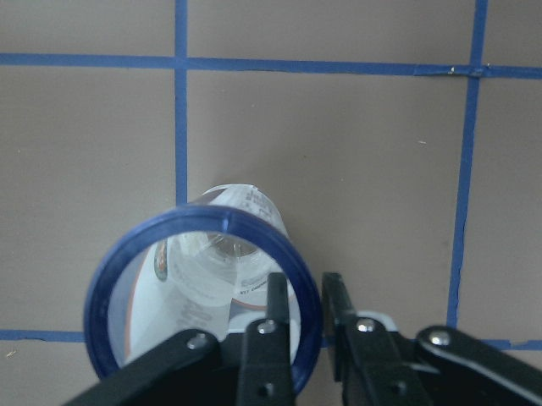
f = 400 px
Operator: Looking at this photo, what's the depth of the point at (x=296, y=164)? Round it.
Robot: Roughly 33 cm.
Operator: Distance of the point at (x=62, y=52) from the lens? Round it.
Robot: 32 cm, roughly.
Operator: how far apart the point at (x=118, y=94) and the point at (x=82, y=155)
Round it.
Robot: The distance is about 6 cm.
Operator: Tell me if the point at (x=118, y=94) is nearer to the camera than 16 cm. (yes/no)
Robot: No
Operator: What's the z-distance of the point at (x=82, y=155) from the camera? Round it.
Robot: 33 cm, roughly.
